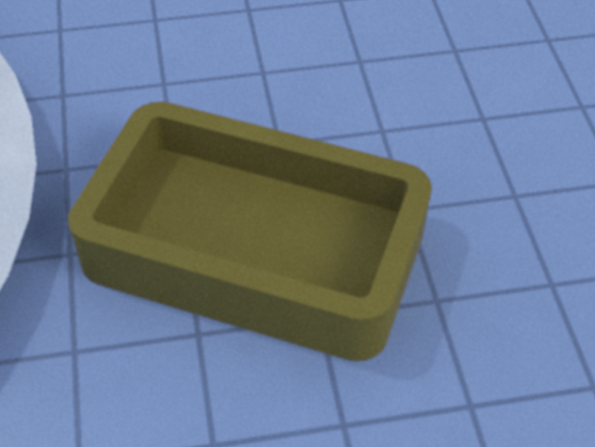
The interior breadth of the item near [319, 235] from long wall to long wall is 2 inches.
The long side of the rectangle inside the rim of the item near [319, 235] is 3 inches.
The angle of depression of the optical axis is 51°.
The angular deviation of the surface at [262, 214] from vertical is 90°.
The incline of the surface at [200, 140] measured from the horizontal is 90°.
